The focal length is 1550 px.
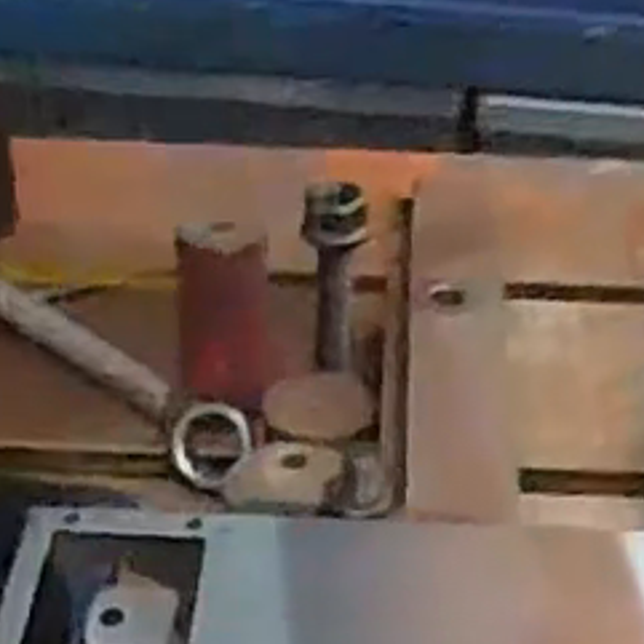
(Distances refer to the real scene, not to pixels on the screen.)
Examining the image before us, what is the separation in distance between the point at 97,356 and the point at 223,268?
3.74 inches

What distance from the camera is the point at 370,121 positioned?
1353 millimetres

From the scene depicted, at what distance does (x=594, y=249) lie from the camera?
0.83 m

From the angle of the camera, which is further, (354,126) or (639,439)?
(354,126)

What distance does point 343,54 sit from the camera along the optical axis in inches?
52.05

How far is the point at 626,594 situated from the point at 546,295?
39.9 cm

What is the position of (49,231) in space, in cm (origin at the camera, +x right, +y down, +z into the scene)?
(-15.1, -5.0, 86.8)

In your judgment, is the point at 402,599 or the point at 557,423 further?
the point at 557,423

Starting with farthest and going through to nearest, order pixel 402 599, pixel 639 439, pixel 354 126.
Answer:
pixel 354 126, pixel 639 439, pixel 402 599

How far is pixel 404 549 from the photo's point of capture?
43.9 cm

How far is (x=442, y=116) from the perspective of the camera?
1.32 meters

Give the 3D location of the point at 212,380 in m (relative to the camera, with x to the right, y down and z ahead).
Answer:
(-0.047, 0.025, 0.663)

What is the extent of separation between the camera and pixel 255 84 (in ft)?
4.41

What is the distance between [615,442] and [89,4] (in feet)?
2.49

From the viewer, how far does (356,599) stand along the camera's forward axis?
422mm

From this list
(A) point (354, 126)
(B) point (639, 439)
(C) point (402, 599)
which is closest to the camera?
(C) point (402, 599)

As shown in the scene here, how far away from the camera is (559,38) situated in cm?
128.8

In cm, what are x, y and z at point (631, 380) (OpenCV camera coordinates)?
(14.5, 2.7, 71.9)

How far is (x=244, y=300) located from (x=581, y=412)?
16.3 centimetres

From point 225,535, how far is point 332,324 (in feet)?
0.59

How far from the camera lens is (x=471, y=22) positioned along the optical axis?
129.3cm

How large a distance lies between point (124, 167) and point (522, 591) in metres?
0.50
